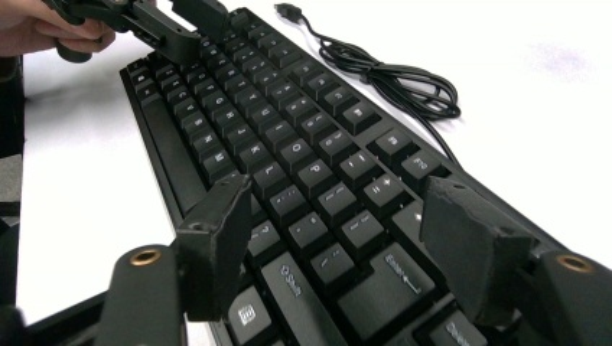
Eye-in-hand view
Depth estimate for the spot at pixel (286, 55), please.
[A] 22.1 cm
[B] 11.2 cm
[A] 22.1 cm

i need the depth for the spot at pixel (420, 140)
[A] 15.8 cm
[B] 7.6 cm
[A] 15.8 cm

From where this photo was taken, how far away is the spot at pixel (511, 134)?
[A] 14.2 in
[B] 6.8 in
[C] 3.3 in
[B] 6.8 in

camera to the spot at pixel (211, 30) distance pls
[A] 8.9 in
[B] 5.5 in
[A] 8.9 in

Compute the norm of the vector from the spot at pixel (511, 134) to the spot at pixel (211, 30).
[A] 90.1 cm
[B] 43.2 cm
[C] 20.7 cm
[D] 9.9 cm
[C] 20.7 cm

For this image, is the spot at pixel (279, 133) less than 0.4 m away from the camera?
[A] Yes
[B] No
[A] Yes

